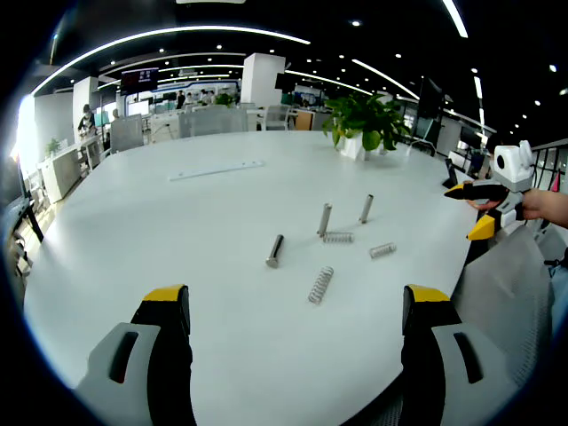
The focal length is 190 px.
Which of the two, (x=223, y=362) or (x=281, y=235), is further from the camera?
(x=281, y=235)

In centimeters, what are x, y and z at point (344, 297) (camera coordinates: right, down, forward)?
(6.5, 11.1, 20.5)

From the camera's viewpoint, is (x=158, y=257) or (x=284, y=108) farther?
(x=284, y=108)

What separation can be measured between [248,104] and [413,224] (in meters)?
3.90

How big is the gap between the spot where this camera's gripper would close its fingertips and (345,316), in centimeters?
11.0

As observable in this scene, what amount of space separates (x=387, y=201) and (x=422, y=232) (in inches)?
5.17

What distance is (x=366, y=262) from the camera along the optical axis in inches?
10.23

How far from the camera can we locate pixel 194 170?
1.618 feet

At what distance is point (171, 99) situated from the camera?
4168 mm

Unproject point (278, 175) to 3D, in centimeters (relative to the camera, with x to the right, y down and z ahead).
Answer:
(-3.6, -8.8, 50.7)

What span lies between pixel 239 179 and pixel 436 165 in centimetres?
138.1

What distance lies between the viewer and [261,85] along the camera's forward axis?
4.15m

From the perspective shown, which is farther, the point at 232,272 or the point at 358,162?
the point at 358,162

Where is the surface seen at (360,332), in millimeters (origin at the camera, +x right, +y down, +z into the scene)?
(76, 138, 164)

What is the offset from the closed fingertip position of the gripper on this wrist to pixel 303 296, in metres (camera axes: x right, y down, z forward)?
(0.011, 0.047, 0.089)

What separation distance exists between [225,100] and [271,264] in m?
3.31

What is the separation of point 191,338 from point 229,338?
0.04m

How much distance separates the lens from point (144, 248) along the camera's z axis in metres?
0.22

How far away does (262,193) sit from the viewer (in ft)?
1.34

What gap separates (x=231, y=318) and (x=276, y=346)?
5.7cm

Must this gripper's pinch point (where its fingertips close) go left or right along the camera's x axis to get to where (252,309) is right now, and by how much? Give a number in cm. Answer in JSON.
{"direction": "left", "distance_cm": 4.7}

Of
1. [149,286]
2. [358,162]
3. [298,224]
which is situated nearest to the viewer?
[149,286]

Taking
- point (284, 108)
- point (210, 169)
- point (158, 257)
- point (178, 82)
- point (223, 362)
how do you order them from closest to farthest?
point (223, 362) → point (158, 257) → point (210, 169) → point (284, 108) → point (178, 82)

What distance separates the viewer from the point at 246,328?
0.529ft

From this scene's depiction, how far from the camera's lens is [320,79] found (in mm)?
5144

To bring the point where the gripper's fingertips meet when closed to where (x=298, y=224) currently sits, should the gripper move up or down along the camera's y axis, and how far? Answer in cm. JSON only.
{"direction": "up", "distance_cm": 2.8}

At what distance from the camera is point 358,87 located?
17.349 feet
